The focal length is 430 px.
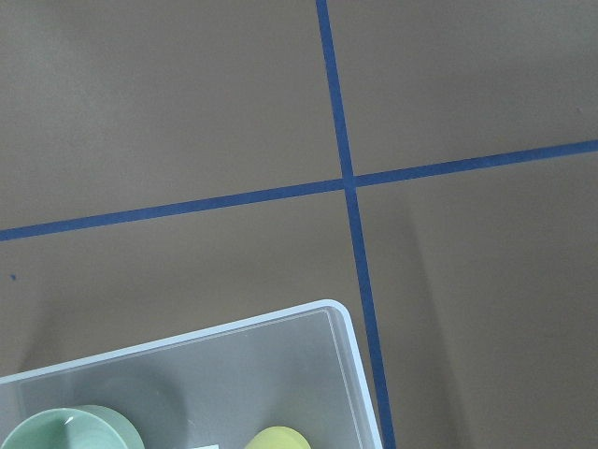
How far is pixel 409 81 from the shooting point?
0.388 meters

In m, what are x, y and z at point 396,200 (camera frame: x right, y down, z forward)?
(0.085, -0.023, 0.381)

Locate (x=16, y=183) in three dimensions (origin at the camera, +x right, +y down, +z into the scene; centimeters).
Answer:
(-26.6, -4.1, 40.8)

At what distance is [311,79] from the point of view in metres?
0.395

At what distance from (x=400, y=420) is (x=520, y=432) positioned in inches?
3.89

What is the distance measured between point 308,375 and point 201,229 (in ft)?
0.522

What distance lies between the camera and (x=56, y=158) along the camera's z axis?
407 mm

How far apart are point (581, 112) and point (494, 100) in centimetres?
7.4

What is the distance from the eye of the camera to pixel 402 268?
0.376m

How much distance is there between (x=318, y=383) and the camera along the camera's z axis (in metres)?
0.372

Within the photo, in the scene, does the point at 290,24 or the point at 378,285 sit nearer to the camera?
the point at 378,285

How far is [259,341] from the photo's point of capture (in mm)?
379

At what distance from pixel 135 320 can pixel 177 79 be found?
224 mm

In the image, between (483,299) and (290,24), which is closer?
(483,299)

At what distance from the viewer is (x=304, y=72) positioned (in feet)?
1.299

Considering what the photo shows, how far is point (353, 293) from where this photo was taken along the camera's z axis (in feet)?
1.237

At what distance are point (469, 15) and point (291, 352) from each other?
338 mm

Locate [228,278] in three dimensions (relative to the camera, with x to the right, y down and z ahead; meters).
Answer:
(-0.063, 0.046, 0.386)

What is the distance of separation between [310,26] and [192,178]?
17.6cm

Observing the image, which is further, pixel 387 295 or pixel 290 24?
pixel 290 24

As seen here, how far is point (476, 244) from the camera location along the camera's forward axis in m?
0.372
